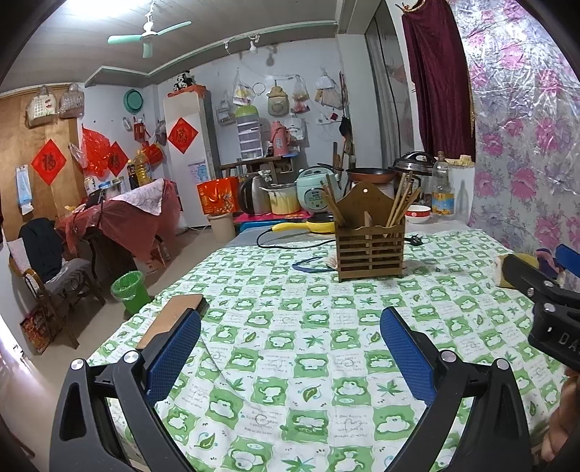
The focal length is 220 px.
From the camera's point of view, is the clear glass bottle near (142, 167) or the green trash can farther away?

clear glass bottle

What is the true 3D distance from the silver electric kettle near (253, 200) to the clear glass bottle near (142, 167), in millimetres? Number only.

1153

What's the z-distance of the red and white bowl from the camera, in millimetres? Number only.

762

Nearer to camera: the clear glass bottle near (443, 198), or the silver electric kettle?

clear glass bottle

